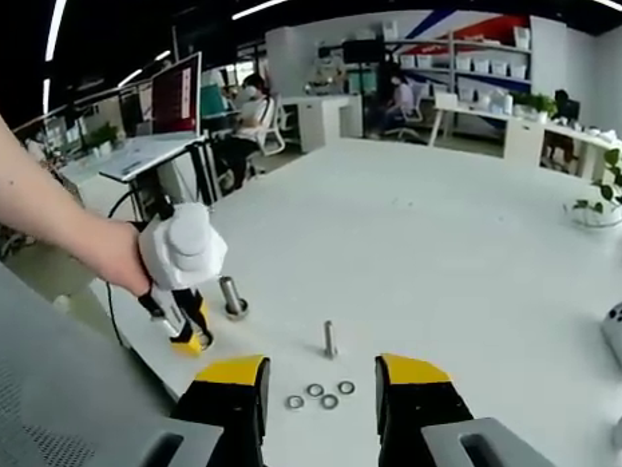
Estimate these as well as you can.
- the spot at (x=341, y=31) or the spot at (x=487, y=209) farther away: the spot at (x=341, y=31)
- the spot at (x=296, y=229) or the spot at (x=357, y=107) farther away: the spot at (x=357, y=107)
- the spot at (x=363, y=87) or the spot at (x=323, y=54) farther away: the spot at (x=323, y=54)
